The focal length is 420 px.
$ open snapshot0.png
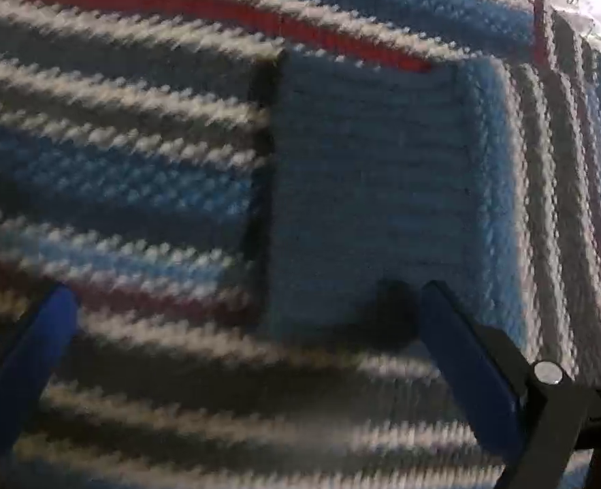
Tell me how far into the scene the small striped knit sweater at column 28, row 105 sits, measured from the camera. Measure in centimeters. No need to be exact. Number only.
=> 10
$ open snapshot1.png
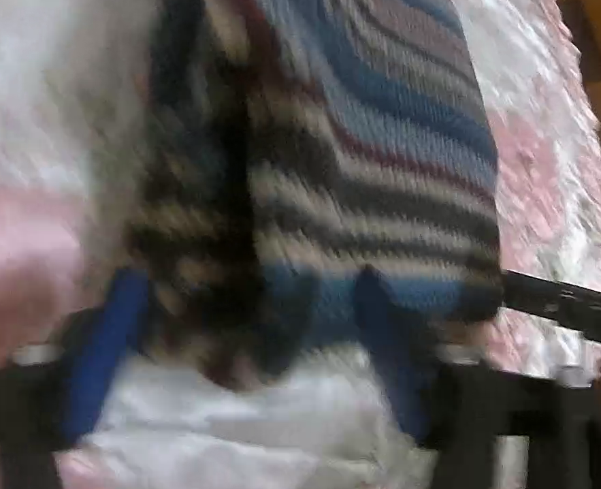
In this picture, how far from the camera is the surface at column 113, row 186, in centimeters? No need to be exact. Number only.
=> 16
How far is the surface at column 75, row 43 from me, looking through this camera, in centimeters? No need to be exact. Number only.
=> 15
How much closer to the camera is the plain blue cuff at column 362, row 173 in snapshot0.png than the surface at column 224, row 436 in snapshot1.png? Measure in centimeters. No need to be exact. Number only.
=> 4
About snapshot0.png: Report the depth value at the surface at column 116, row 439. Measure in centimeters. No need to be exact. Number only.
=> 10
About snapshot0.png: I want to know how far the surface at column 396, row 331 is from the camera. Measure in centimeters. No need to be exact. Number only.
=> 13
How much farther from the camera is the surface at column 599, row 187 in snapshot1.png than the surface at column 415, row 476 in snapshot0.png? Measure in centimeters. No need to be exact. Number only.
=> 64
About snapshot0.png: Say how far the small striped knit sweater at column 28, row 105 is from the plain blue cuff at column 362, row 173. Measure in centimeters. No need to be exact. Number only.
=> 10
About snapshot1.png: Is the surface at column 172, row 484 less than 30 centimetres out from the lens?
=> yes
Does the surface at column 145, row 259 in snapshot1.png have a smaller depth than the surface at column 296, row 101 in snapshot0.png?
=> no
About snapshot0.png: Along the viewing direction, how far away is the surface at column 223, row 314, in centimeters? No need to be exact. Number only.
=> 11
